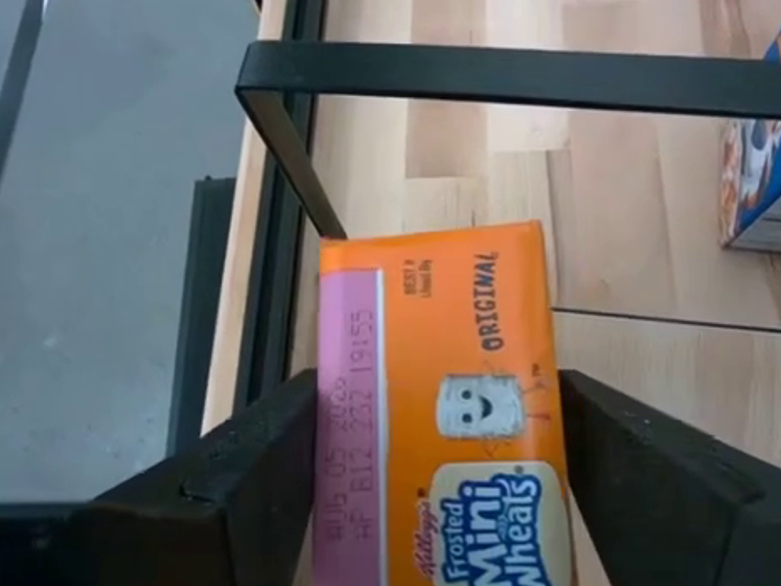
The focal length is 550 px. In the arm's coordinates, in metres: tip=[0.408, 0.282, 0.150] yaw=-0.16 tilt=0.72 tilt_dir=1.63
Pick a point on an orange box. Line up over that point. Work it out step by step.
Orange box: at (440, 519)
Where the gripper would land: (441, 392)
Gap right in the picture ≈ 0.002 m
Gap up in the picture ≈ -0.023 m
Picture right, in the arm's axes = (cos(yaw), sin(yaw)) = (cos(-0.16), sin(-0.16)) = (0.987, -0.159)
Picture up, in the arm's axes = (-sin(yaw), cos(yaw)) = (0.159, 0.987)
Move = gap right · picture right + gap up · picture up = 0.002 · (0.987, -0.159) + (-0.023) · (0.159, 0.987) = (-0.002, -0.023) m
Target = tip + move = (0.408, 0.282) + (-0.002, -0.023) = (0.406, 0.259) m
Length of the move = √((-0.002)² + (-0.023)²) = 0.023 m
Lined up before moving (within 0.02 m)? 0.023 ≥ 0.02, so no
